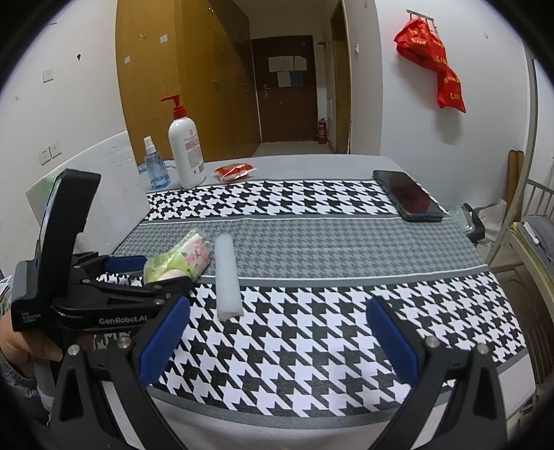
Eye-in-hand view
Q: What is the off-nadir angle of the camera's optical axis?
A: around 55°
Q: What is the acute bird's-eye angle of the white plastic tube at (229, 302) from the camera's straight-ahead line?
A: around 9°
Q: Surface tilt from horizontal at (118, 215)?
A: around 89°
